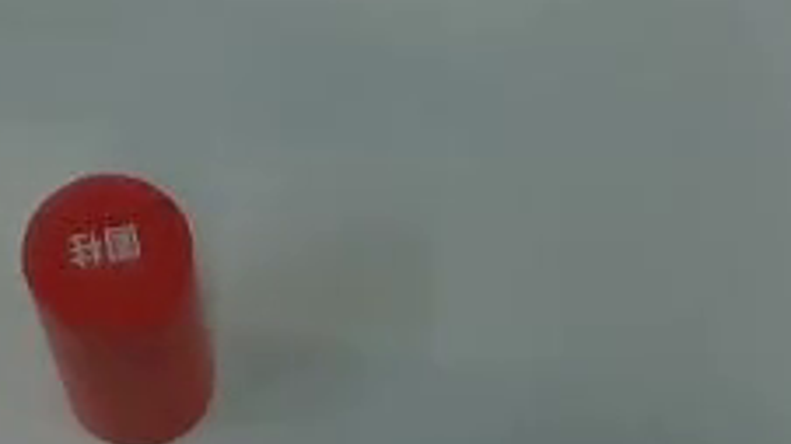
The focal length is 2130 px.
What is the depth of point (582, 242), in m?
0.429
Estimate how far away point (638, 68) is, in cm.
44.4
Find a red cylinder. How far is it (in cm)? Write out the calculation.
Location: (106, 256)
Opposite edges: (50, 337), (198, 283)
Apparent size = √((198 − 50)² + (337 − 283)²) = 158 px
True size ≈ 2.7 cm
Distance = focal length × true size ÷ apparent size = 2130 × 2.7 ÷ 158 = 36.4 cm
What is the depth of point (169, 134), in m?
0.439
